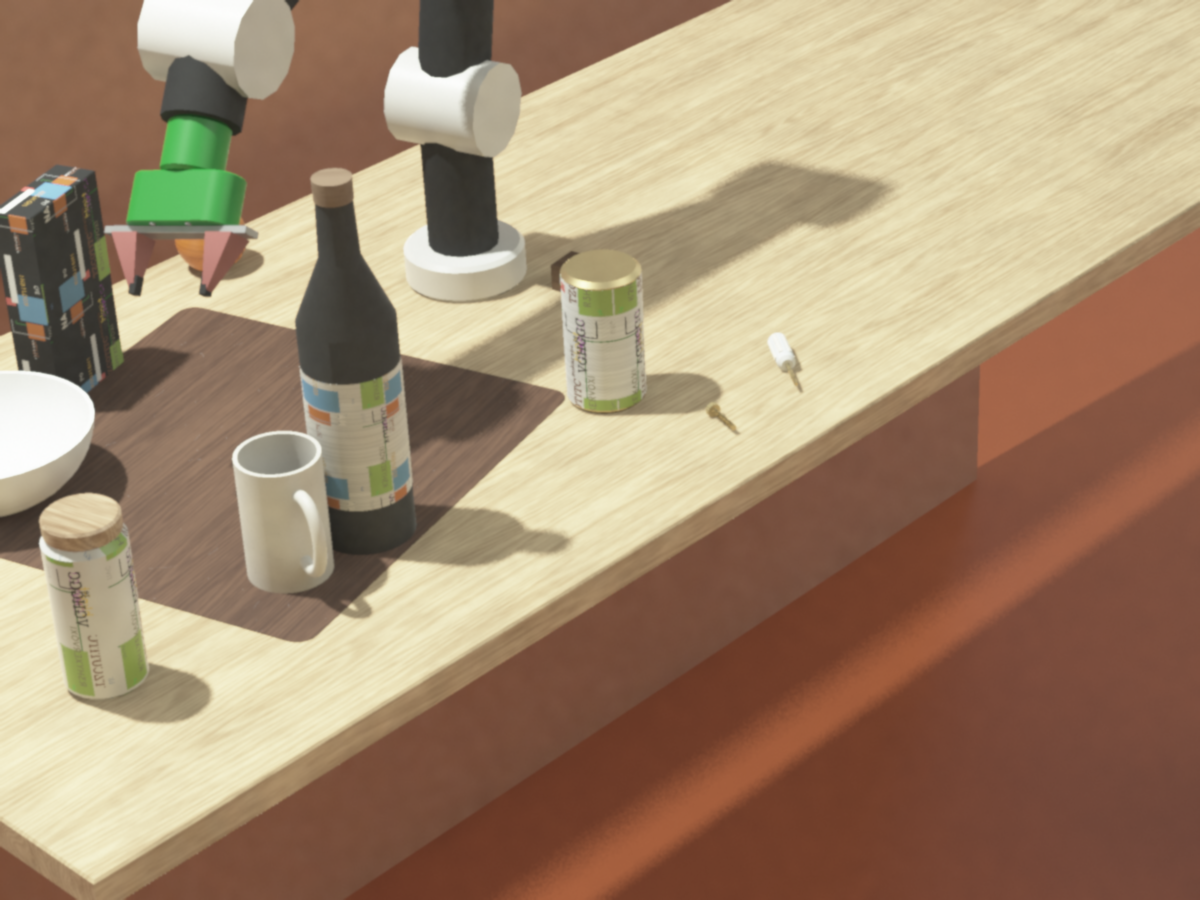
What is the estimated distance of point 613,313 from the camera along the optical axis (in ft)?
7.539

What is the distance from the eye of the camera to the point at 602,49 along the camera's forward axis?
10.301ft

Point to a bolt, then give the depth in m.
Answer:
(716,412), 2.328 m

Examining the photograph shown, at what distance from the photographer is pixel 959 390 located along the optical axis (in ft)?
12.847

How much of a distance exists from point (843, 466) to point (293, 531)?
174.3 cm

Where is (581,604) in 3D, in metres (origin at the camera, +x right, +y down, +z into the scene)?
(-0.014, 0.116, 2.146)

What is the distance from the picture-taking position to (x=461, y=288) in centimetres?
251.7

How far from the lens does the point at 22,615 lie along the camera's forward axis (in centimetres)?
213.2

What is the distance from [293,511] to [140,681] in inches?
6.75

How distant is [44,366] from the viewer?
7.769 feet

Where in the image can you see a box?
[59, 279]

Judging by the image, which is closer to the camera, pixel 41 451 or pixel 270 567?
pixel 270 567

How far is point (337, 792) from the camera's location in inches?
127.20

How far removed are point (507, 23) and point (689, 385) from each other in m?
0.766

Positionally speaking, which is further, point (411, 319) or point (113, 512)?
point (411, 319)

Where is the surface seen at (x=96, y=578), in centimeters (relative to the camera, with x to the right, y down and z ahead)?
(-34.9, 8.9, 197.5)

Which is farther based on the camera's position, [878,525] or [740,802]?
[878,525]

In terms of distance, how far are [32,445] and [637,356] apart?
1.634ft

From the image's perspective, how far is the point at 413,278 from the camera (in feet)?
8.330
